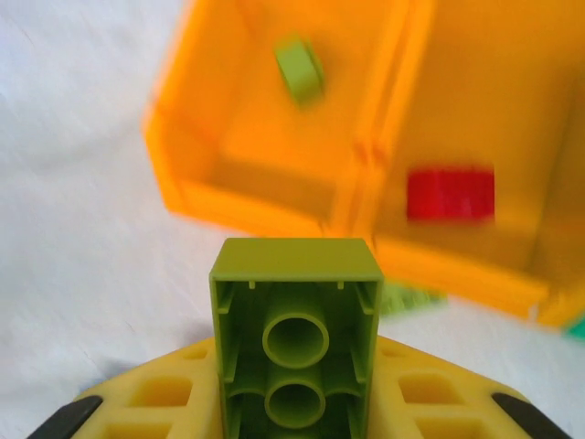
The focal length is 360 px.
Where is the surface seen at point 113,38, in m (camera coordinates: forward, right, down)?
(0.301, -0.148, -0.154)

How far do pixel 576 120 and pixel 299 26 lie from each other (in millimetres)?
190

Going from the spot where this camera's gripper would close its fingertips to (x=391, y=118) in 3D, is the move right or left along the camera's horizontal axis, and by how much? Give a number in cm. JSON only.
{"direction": "right", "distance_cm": 4.8}

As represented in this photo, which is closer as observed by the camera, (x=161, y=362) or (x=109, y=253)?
(x=161, y=362)

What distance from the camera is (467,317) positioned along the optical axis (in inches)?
8.96

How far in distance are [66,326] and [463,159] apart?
1.041ft

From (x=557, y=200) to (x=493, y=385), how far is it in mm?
189

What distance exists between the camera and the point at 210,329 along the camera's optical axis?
25.7 centimetres

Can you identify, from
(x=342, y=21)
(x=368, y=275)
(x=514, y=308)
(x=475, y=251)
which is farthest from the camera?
(x=342, y=21)

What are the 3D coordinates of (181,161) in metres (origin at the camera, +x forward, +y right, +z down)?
(0.225, -0.067, -0.037)

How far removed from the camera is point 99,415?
0.057 meters

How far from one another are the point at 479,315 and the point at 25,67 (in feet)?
1.360

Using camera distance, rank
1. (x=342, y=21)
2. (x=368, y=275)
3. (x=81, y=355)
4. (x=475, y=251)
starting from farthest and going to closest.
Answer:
(x=81, y=355)
(x=342, y=21)
(x=475, y=251)
(x=368, y=275)

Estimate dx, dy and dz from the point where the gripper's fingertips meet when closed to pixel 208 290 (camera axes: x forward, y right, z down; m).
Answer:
(0.168, -0.059, 0.015)

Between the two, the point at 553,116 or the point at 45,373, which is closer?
the point at 553,116

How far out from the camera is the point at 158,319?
0.265m

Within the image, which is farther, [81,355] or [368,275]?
[81,355]

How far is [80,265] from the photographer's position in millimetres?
282

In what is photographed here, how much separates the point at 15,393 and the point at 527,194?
400mm

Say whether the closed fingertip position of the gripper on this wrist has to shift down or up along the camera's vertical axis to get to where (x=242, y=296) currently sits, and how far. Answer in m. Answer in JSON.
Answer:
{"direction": "up", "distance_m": 0.019}

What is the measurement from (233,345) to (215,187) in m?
0.203

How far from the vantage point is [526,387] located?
21.7 cm

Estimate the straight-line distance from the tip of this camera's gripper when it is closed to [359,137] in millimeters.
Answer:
115

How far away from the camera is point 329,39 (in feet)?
0.853

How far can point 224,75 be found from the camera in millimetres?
244

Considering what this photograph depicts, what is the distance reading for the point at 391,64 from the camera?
0.175 metres

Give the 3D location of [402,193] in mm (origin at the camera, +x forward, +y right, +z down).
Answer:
(240, 77, -18)
